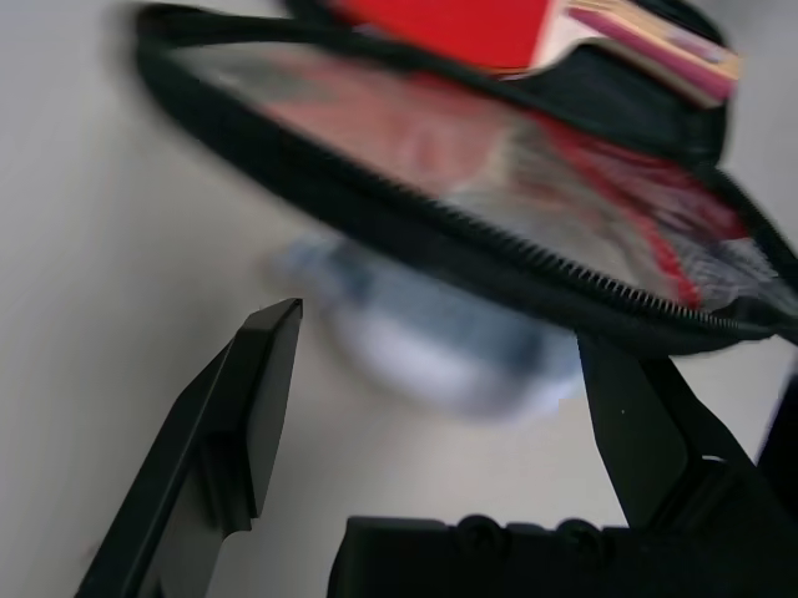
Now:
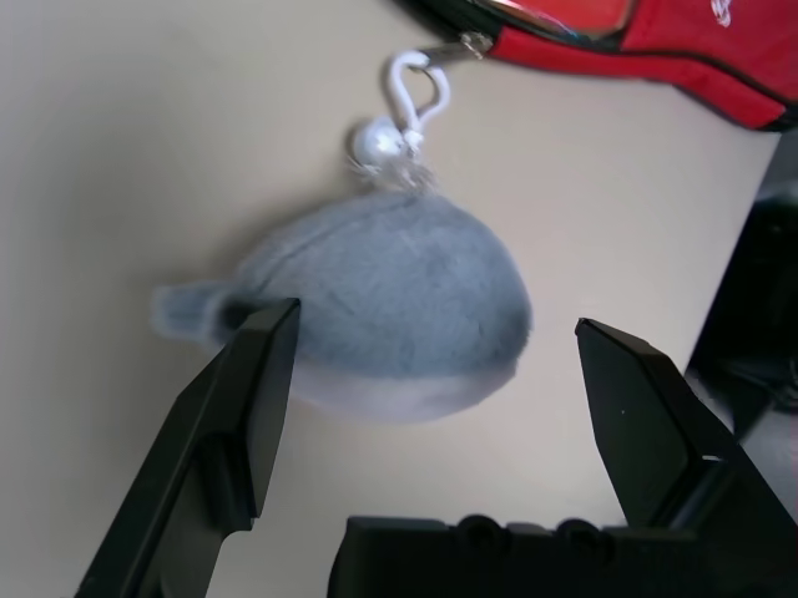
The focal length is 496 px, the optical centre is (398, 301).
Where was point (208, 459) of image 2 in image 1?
on the gripper
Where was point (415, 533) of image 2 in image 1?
on the gripper
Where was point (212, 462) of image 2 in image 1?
on the gripper
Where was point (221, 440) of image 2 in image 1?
on the gripper
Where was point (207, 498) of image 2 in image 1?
on the gripper
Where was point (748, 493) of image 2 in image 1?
on the gripper
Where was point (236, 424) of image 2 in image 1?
on the gripper
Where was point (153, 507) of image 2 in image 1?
on the gripper
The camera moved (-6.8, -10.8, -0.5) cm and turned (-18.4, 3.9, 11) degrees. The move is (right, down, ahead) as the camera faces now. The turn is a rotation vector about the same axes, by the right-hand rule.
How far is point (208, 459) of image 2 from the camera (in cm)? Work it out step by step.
In image 1: it moves with the camera, so can't triangulate
Depth by eye ~ 7.7 cm
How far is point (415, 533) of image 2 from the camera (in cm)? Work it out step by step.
In image 1: it moves with the camera, so can't triangulate
Depth by eye ~ 6.0 cm
